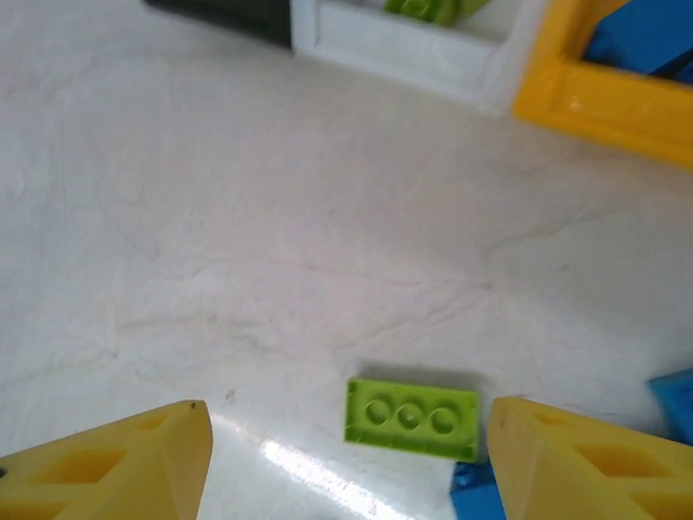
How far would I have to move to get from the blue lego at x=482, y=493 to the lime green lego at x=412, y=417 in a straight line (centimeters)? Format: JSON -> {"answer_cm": 4.5}
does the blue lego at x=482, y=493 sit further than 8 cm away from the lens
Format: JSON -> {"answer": true}
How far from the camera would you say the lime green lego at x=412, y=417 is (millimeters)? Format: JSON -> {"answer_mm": 207}
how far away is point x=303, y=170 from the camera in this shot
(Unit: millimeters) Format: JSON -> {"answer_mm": 254}
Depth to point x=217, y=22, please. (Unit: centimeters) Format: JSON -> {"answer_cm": 25.0}
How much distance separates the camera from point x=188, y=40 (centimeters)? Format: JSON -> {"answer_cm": 29.5}
